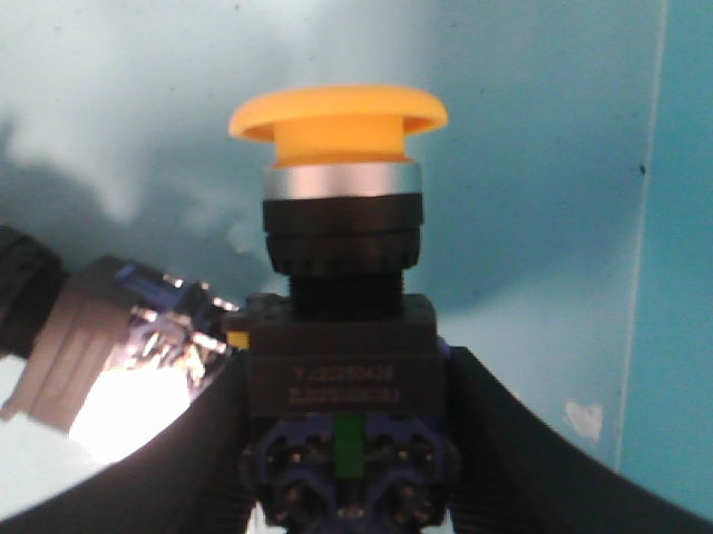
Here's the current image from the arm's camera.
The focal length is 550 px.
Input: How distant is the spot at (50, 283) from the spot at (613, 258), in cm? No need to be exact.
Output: roughly 16cm
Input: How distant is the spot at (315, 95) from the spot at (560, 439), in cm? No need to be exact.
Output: roughly 6cm
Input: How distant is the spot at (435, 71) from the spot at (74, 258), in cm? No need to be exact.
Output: roughly 12cm
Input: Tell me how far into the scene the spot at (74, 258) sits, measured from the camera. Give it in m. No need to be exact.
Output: roughly 0.16m
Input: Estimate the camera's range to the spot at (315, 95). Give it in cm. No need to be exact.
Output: roughly 9cm
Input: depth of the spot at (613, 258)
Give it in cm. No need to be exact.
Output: roughly 17cm
